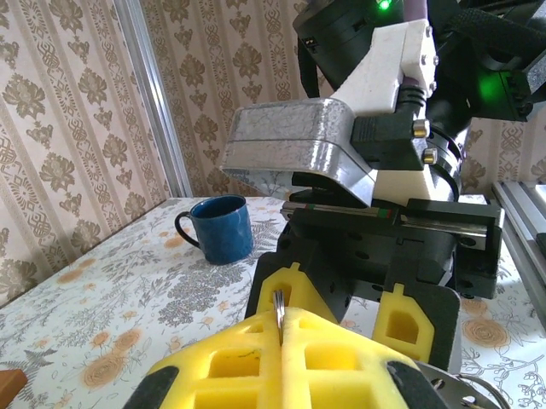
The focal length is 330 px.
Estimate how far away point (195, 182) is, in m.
0.893
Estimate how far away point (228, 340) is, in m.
0.074
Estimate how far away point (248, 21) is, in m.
0.659
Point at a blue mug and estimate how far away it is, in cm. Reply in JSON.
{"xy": [220, 219], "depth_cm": 47.9}
